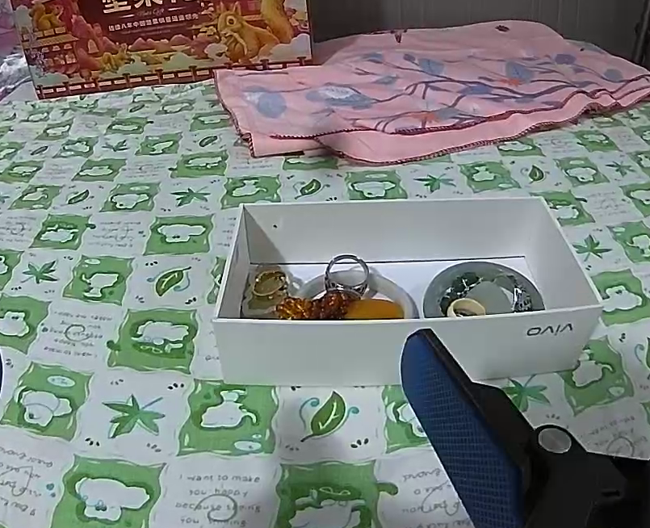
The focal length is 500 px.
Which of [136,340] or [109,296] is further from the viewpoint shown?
[109,296]

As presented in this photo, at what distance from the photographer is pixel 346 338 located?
0.714ft

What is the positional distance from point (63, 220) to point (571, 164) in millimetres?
429

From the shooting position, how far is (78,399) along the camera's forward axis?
223 millimetres

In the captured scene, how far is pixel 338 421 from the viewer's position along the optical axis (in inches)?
8.89

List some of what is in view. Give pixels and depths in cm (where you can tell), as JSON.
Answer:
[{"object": "white open box", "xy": [322, 349], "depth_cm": 22.3}, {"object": "silver ring", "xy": [347, 271]}, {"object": "folded pink cloth", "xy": [434, 92], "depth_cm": 49.1}, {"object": "green-and-white tablecloth", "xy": [119, 454], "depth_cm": 20.2}, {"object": "round greenish dish", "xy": [483, 291], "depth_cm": 27.9}]

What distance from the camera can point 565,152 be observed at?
411mm

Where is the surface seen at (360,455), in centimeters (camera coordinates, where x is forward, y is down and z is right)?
(21.2, 8.5, 1.9)

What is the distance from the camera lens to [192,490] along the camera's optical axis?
193 mm

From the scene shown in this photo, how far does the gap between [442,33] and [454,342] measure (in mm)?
627

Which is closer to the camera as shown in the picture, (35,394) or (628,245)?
(35,394)

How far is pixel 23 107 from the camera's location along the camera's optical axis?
0.542 metres

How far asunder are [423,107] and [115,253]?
0.319 metres

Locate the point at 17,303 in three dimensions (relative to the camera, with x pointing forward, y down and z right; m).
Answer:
(0.273, 0.030, -0.193)

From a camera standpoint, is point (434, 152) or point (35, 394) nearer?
point (35, 394)

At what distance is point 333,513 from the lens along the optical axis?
189 millimetres

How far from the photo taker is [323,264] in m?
0.311

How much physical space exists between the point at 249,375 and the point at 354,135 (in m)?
0.249
